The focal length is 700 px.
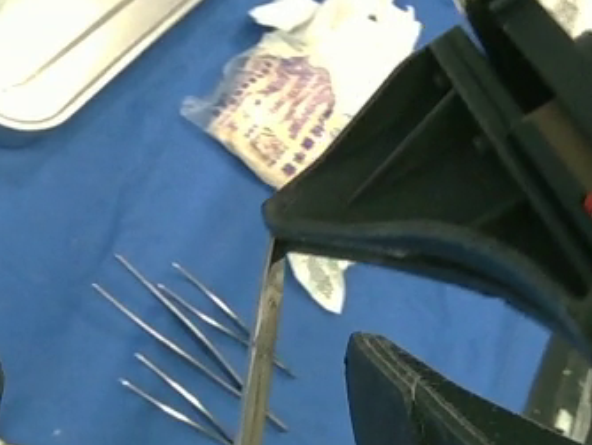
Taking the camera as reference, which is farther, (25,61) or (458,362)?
(458,362)

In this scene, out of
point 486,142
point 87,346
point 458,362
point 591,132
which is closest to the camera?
point 591,132

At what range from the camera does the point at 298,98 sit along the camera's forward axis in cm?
41.1

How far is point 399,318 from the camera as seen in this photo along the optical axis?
0.46 m

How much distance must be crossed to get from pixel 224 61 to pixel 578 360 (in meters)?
0.34

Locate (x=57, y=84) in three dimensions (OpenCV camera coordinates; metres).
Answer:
(-0.130, -0.076, 0.371)

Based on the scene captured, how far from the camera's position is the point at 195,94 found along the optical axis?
1.363 ft

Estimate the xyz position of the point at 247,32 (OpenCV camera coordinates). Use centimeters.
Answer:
(-3.2, -12.0, 44.9)

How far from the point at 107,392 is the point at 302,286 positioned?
0.448 feet

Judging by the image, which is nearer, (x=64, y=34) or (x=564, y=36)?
(x=564, y=36)

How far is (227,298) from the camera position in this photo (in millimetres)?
388

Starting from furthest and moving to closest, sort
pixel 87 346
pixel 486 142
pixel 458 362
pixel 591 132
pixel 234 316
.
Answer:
pixel 458 362 → pixel 234 316 → pixel 87 346 → pixel 486 142 → pixel 591 132

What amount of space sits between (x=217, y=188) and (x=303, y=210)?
0.18 meters

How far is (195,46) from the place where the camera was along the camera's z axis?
16.77 inches

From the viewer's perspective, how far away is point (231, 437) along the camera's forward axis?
0.37 m

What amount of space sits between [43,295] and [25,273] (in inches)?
0.54

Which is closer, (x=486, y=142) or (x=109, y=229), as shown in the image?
(x=486, y=142)

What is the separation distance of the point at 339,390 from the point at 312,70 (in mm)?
190

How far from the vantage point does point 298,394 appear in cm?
40.2

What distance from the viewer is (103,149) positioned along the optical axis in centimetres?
37.4

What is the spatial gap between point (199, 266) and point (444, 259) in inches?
7.96

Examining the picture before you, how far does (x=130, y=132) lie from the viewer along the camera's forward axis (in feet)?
1.27

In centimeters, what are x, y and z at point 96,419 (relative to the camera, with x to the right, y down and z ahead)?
(-9.8, 9.7, 33.0)
